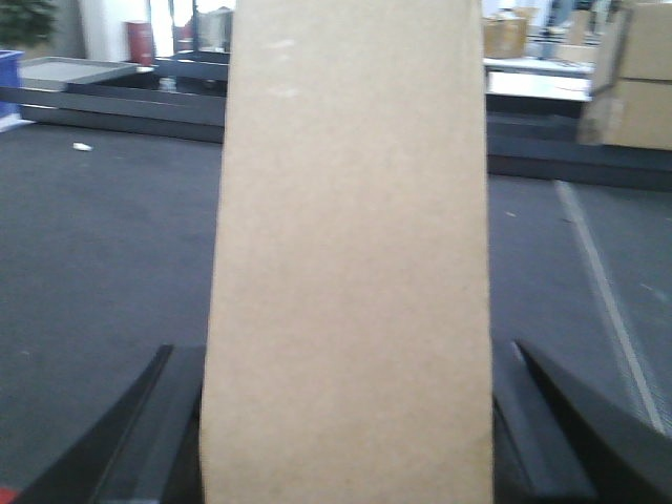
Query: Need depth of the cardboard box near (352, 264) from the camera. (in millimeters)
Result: It's about 85 millimeters away.
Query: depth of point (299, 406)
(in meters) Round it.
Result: Roughly 0.08 meters from the viewpoint.
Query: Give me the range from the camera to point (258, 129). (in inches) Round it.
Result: 3 inches from the camera.
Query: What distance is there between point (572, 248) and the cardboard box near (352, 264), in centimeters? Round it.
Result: Straight line: 81 centimeters.
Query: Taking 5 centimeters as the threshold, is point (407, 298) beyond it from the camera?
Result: yes
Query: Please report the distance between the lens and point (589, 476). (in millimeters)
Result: Roughly 73 millimeters.
